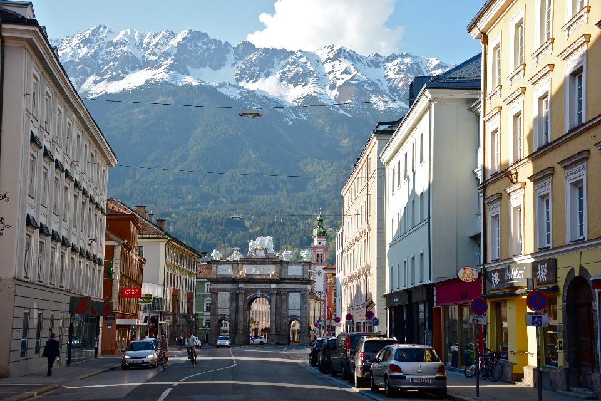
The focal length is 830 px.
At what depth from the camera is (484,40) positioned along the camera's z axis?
107ft

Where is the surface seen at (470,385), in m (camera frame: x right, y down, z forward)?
(5.75, 6.26, 28.05)

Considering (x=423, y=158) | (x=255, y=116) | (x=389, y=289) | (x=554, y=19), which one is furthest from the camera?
(x=389, y=289)

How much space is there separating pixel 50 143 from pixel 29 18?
6104 millimetres

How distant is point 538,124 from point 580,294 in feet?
19.5

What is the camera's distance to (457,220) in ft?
133

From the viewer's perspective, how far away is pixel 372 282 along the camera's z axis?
6456cm

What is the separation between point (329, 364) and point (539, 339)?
2098cm

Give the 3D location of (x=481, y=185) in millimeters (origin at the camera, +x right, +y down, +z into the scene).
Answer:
(7020, -594, 32094)

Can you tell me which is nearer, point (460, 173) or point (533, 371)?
point (533, 371)

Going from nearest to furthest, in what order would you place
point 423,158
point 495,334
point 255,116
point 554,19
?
1. point 554,19
2. point 495,334
3. point 255,116
4. point 423,158

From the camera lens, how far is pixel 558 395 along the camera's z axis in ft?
75.4

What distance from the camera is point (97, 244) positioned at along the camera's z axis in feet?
175

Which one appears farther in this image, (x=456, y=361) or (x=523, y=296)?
(x=456, y=361)

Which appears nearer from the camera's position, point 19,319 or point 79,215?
point 19,319

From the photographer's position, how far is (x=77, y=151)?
4456 centimetres

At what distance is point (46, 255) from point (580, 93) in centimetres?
2361

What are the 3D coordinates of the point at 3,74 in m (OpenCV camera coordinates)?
(-11.02, -4.66, 30.73)

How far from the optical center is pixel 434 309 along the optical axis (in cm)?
4134

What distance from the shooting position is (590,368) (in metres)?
22.6

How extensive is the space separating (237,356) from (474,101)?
104ft

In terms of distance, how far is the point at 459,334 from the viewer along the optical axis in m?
37.0

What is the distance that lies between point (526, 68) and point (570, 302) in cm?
828
